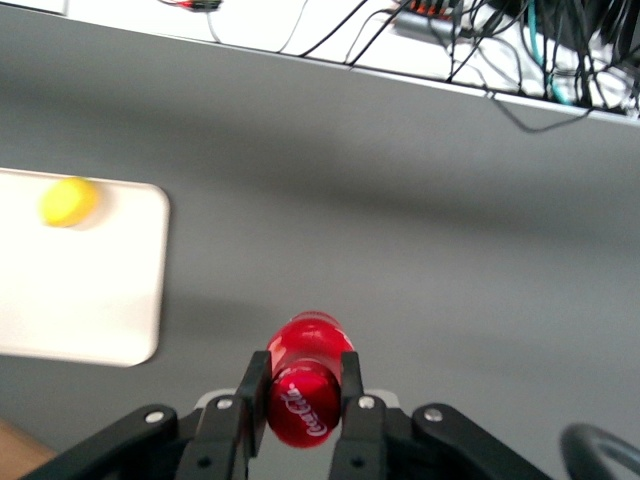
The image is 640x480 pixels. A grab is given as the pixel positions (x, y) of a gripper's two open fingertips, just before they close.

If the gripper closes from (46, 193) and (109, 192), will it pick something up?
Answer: Yes

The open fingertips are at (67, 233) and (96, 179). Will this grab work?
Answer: Yes

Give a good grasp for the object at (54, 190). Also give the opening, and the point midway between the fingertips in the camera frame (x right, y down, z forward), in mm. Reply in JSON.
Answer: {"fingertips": [[71, 232], [76, 175]], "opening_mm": 82, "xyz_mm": [-358, -52, 546]}

